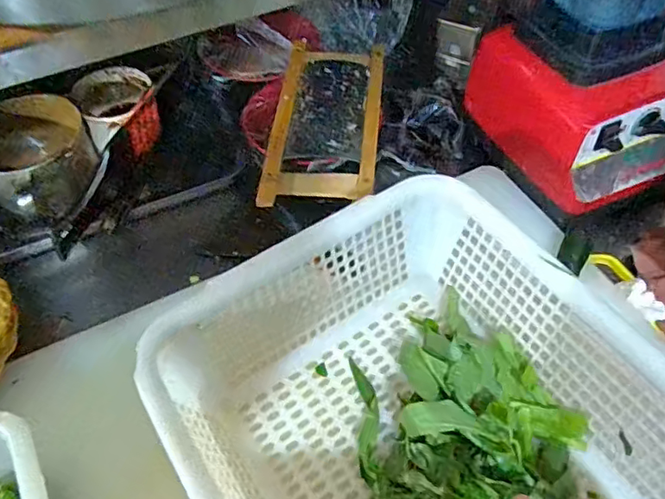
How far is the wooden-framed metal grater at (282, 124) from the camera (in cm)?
69.1
